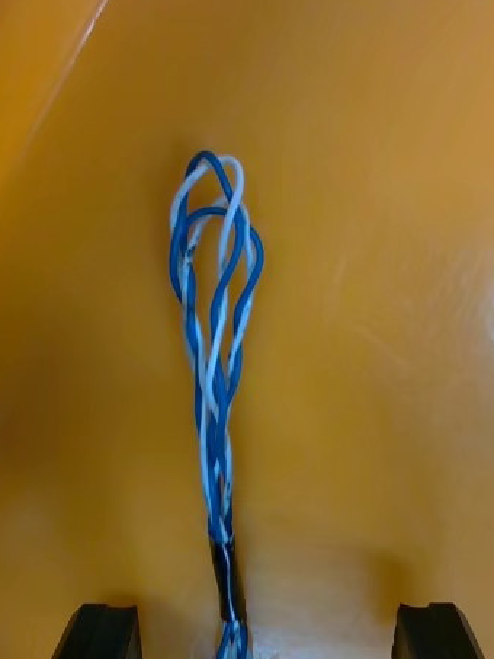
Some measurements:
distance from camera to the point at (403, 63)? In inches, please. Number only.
3.3
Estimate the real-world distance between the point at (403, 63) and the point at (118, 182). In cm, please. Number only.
4.6
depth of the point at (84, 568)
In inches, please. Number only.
4.1
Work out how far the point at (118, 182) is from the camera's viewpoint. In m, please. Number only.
0.089
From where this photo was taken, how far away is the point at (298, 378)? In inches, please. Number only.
3.8
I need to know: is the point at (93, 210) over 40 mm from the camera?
Yes
